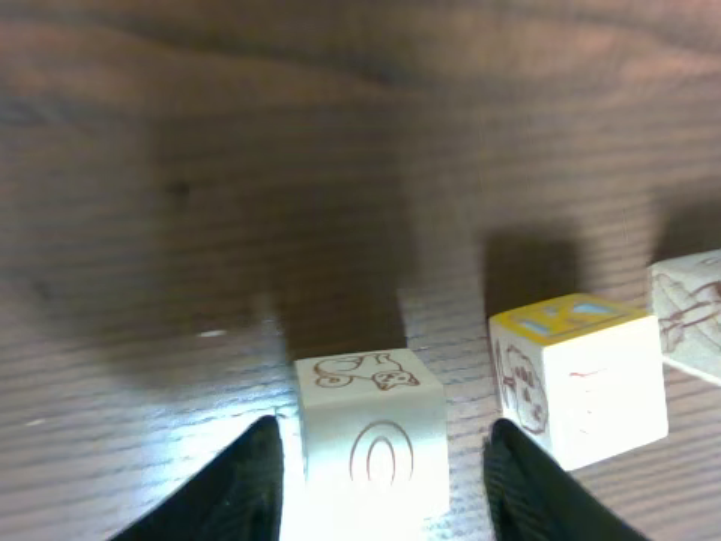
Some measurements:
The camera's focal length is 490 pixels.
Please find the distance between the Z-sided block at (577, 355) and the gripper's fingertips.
roughly 48mm
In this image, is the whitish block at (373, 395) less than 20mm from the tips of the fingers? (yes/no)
yes
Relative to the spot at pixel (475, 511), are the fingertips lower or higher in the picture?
higher
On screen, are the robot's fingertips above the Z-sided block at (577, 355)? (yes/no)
no
